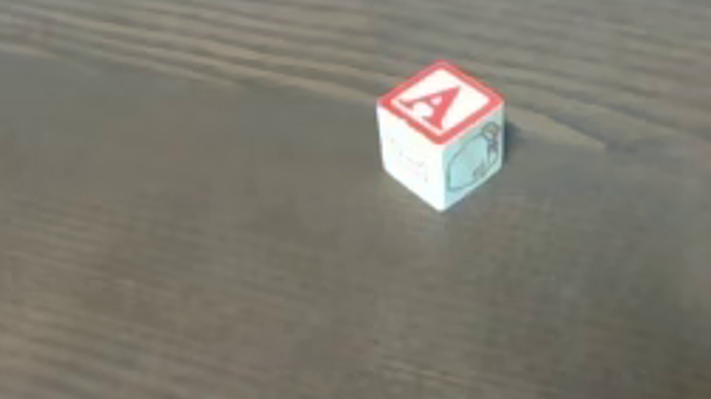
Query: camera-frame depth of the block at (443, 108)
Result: 11.4 in.
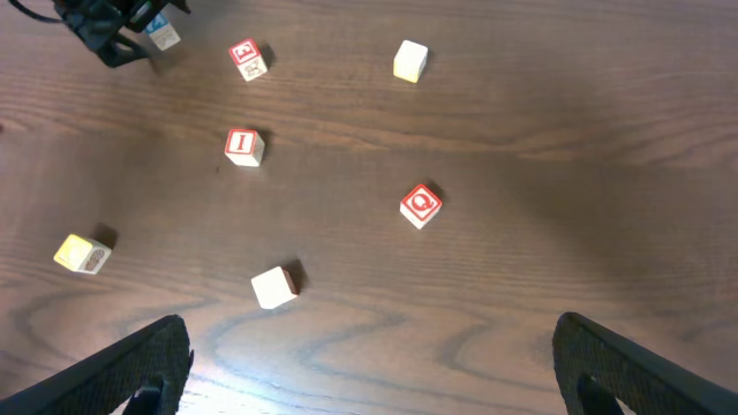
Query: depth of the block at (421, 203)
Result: 14.7 in.
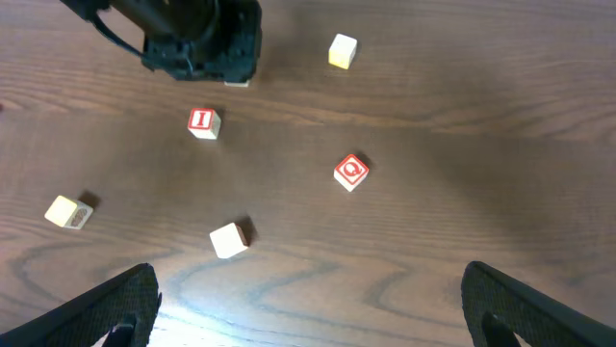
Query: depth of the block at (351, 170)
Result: 14.7 in.
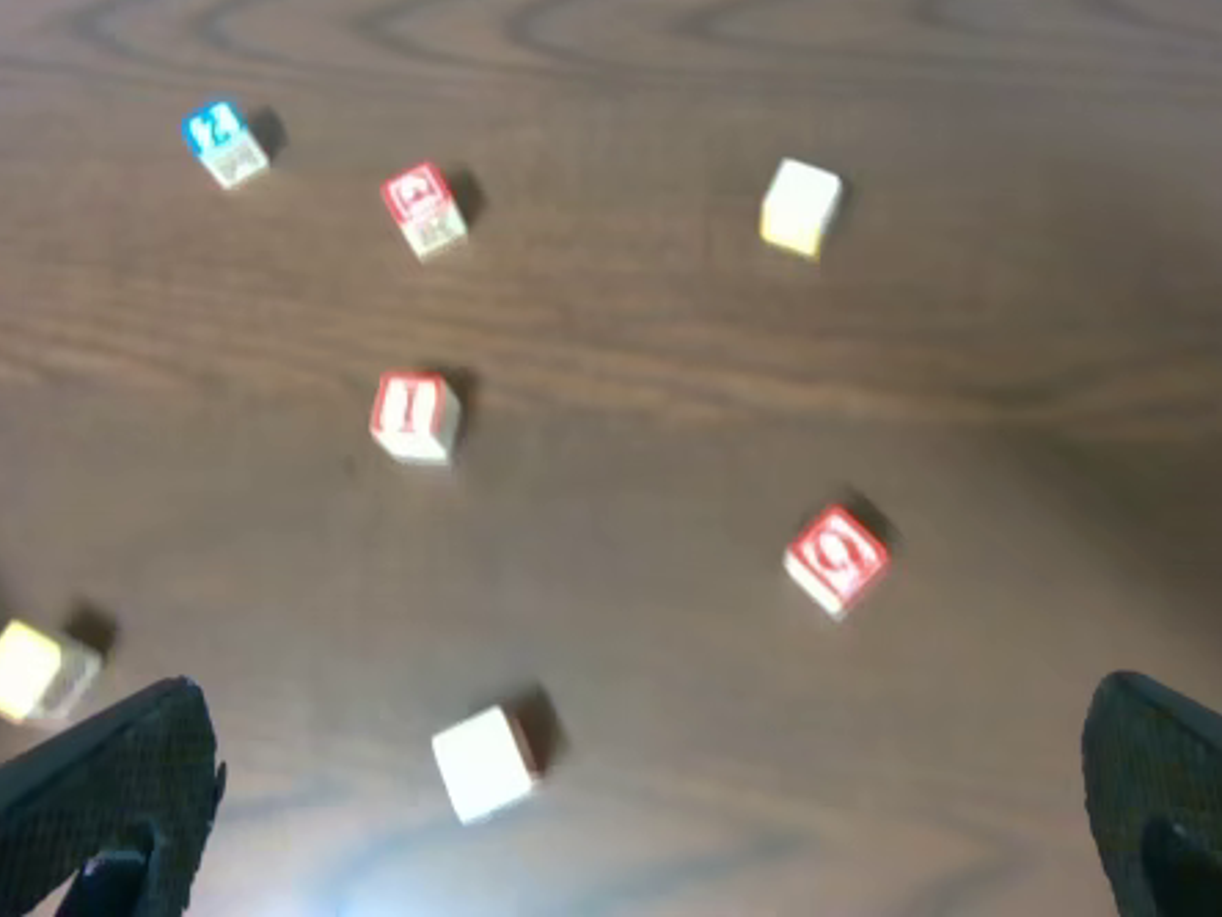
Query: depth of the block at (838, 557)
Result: 14.6 in.
